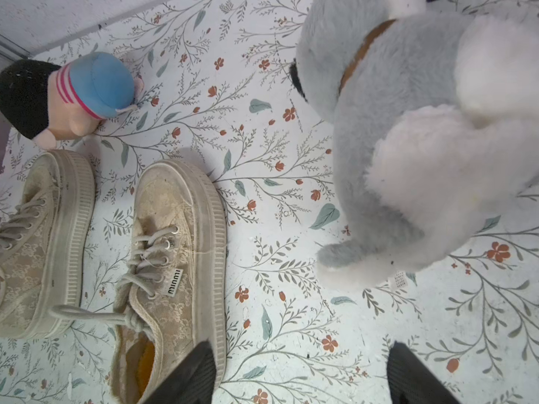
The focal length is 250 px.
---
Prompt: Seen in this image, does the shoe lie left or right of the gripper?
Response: left

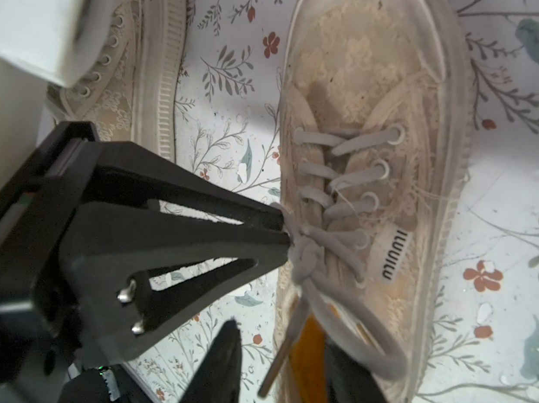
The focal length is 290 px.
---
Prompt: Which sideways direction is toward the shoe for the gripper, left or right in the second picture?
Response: right

